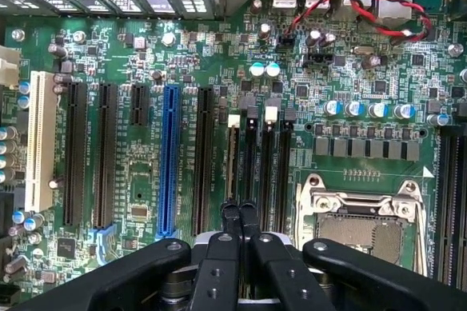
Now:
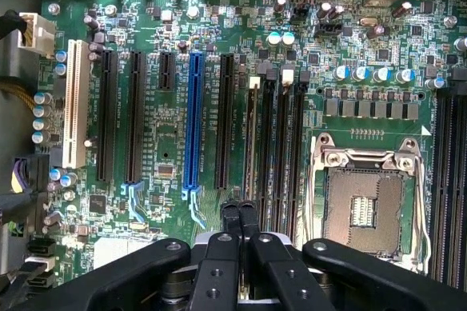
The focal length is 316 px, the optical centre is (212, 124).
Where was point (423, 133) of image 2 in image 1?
[425, 174]
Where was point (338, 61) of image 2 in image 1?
[329, 93]
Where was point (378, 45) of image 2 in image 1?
[374, 76]
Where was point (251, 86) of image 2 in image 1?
[229, 125]
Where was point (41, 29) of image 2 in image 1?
[0, 60]
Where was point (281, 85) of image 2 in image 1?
[265, 122]
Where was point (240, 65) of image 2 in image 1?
[220, 98]
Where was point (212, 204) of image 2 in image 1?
hidden
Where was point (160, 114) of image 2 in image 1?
[133, 151]
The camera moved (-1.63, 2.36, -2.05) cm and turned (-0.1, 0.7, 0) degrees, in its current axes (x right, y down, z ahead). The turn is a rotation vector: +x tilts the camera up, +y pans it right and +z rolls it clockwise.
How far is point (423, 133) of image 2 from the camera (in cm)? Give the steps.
Match in image 1: (425, 174)
Lens distortion: small
Corrected for the turn = (425, 174) rotated by (0.1, -0.7, 0) degrees = (419, 173)
Shift in y = 173 − 133 = 40 px
Pixels from centre = 173 − 124 = 49 px
Depth = (focal length × move down − pixels from centre × move ahead) / shift = (316 × 2.36 − 49 × (-2.05)) / 40 = (745.76 − (-100.45)) / 40 = 846.21 / 40 = 21.2 cm
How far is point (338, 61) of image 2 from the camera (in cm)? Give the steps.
Match in image 1: (329, 93)
Lens distortion: small
Corrected for the turn = (329, 93) rotated by (0.1, -0.7, 0) degrees = (325, 93)
Shift in y = 93 − 61 = 32 px
Pixels from centre = 93 − 124 = -31 px
Depth = (focal length × move down − pixels from centre × move ahead) / shift = (316 × 2.36 − (-31) × (-2.05)) / 32 = (745.76 − 63.55) / 32 = 682.21 / 32 = 21.3 cm
